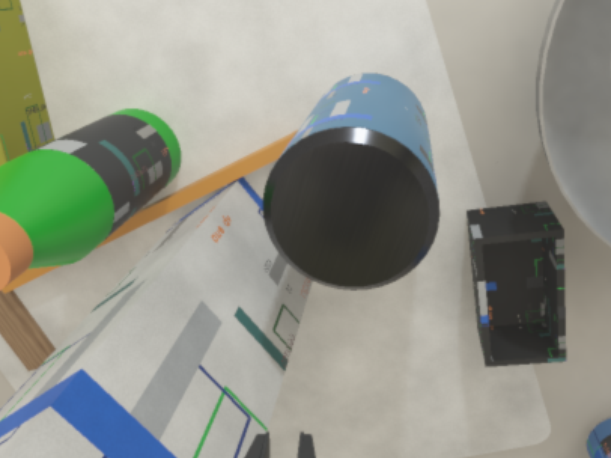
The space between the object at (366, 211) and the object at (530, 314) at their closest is 43 mm.
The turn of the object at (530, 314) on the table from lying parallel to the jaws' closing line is 79 degrees.
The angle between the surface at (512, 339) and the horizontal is 90 degrees.
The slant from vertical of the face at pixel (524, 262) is 90 degrees.
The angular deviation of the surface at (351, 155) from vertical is 90 degrees.
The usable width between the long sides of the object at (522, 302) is 38 mm.
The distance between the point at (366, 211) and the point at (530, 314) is 195 mm.
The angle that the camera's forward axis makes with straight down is 28 degrees.
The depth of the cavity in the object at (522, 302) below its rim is 34 mm.
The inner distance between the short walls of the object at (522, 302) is 78 mm.
